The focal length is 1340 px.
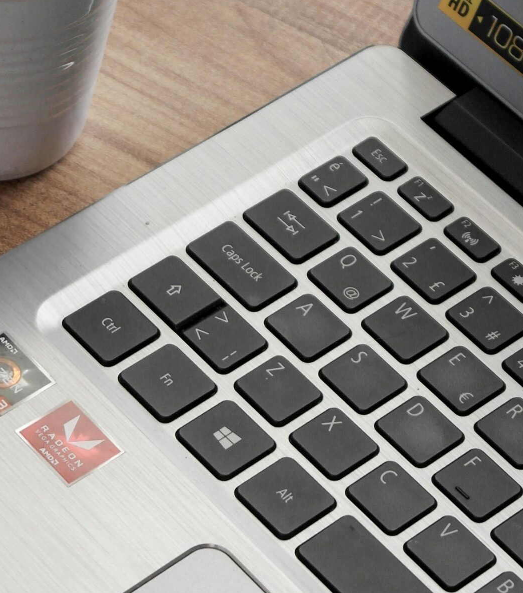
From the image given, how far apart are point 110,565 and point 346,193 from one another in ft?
0.54

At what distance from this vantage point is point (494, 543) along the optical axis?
17.0 inches

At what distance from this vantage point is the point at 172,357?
449mm

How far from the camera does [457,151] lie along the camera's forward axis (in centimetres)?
52

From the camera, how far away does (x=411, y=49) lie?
546 millimetres

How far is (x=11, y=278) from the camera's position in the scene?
465mm

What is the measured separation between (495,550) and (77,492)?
0.43 ft

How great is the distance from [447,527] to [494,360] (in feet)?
0.22

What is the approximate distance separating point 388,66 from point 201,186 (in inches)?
3.9

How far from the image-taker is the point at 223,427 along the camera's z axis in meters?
0.44

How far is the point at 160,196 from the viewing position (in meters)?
0.49

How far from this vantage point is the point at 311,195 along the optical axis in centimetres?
49

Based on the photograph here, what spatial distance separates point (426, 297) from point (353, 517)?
0.29 ft

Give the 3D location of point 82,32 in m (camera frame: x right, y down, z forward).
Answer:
(-0.06, -0.09, 0.45)

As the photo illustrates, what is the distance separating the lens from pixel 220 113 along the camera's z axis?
0.55 metres

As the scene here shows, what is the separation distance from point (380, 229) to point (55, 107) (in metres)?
0.13

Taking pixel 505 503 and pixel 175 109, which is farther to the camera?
pixel 175 109

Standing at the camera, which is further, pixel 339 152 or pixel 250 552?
pixel 339 152

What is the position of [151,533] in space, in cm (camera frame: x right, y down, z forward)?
(-3, 7, 42)

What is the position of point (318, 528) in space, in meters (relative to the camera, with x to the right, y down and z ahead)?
(0.02, 0.07, 0.43)
